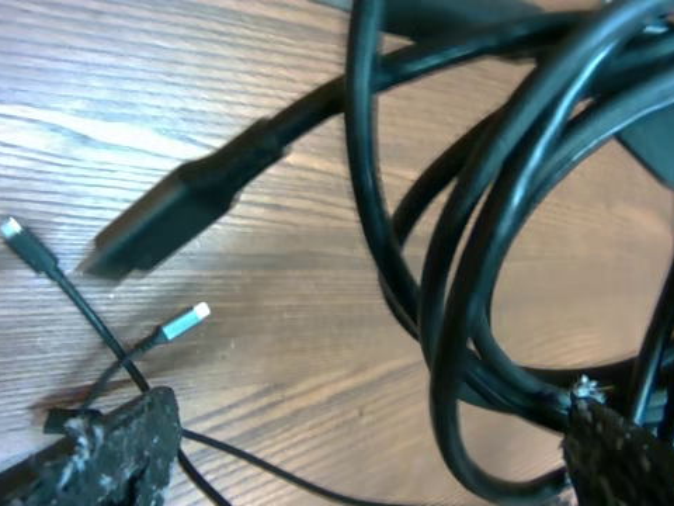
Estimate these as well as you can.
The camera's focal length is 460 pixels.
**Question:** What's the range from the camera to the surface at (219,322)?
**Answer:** Approx. 30.2 centimetres.

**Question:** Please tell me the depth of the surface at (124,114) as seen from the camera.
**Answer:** Approx. 27.1 centimetres.

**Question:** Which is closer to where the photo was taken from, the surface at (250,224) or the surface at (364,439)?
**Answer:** The surface at (250,224).

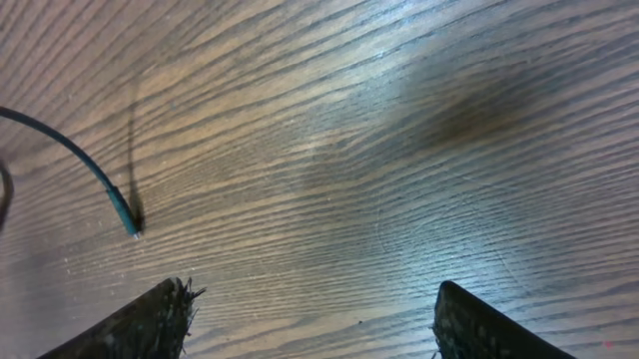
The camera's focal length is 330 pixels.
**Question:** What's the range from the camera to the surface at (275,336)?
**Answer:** Approx. 20.7 centimetres.

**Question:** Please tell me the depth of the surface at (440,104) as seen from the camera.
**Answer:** Approx. 13.3 centimetres.

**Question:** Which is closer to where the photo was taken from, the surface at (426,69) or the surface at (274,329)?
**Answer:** The surface at (426,69).

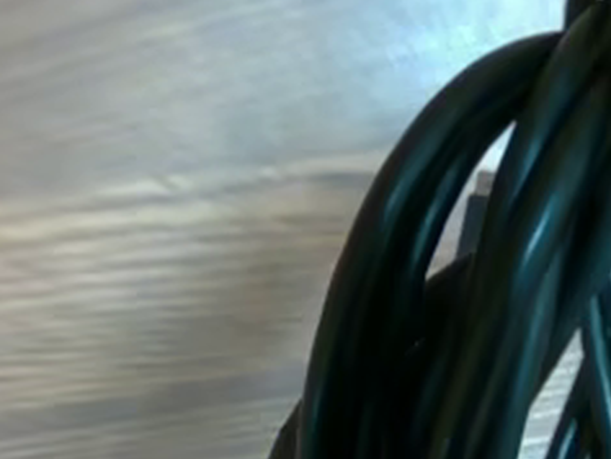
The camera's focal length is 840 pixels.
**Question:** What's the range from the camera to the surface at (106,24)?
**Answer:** Approx. 30.3 centimetres.

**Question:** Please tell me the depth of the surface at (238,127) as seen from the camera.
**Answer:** Approx. 30.2 centimetres.

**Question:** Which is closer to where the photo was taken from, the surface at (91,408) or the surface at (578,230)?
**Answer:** The surface at (578,230).

